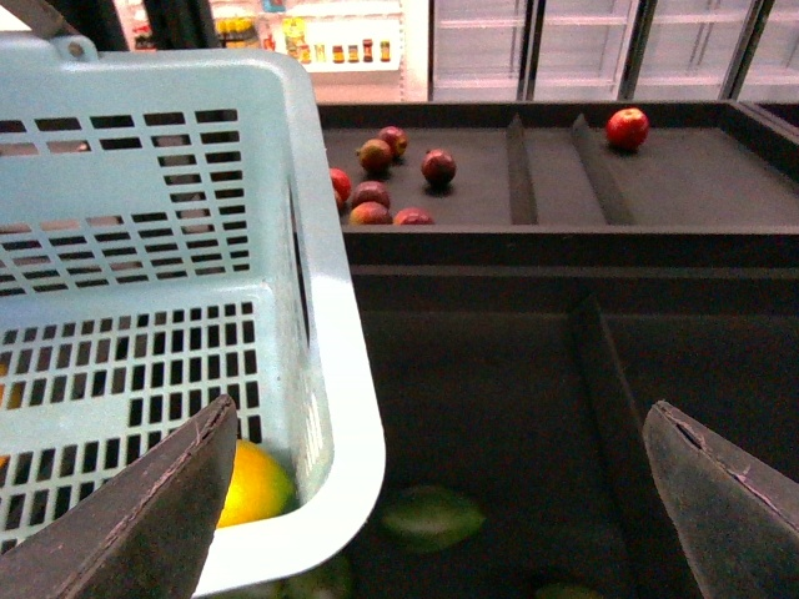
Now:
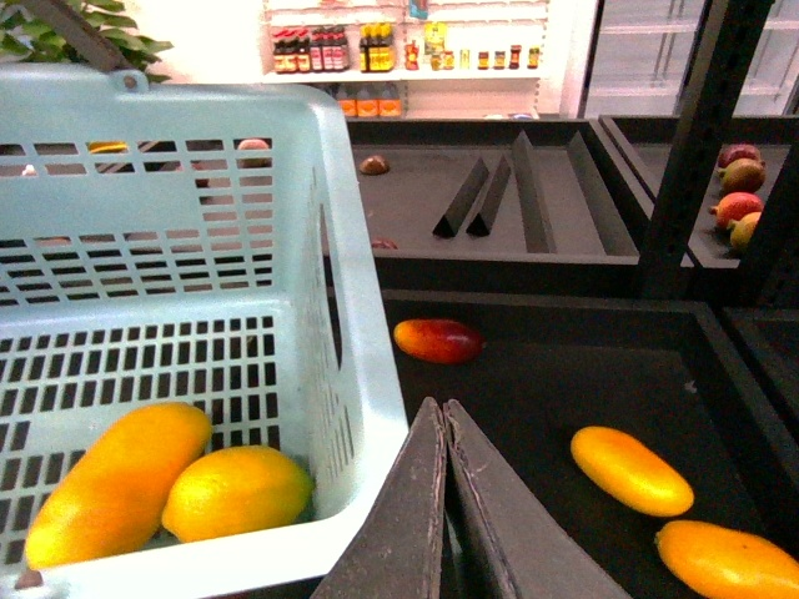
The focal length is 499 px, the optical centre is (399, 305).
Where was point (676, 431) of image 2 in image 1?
hidden
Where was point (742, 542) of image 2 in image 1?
hidden
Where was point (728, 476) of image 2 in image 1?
hidden
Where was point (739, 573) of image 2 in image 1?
hidden
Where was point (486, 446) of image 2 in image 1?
on the gripper
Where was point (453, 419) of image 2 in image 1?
on the gripper
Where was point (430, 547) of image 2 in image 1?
on the gripper
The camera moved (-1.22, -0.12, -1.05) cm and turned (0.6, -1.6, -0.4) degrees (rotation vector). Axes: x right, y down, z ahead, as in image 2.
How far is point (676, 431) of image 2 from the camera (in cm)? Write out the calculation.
In image 1: hidden, so can't triangulate
Estimated depth ≈ 60.5 cm
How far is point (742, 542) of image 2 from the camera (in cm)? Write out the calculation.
In image 1: hidden, so can't triangulate
Estimated depth ≈ 43.4 cm
